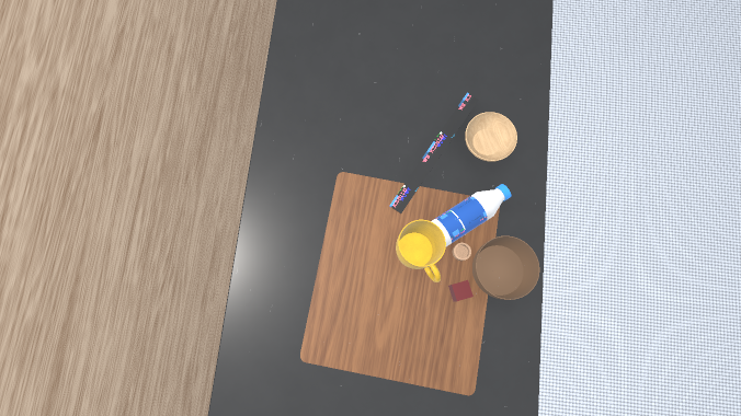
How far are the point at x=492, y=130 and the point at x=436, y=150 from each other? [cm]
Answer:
12.1
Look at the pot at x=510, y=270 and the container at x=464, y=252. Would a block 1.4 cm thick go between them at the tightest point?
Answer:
no
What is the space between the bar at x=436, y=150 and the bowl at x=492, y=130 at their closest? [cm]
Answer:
2.1
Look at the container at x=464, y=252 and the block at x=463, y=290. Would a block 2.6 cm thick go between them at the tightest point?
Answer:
yes
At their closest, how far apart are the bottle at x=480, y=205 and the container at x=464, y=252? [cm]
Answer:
1.0
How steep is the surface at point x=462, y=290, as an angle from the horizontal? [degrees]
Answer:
0
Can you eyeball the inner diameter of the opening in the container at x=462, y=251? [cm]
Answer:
2.6
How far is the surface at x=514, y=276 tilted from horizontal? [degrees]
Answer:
0
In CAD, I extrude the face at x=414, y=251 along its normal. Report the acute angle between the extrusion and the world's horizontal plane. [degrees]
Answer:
90
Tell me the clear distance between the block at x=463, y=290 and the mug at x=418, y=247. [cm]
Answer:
2.9
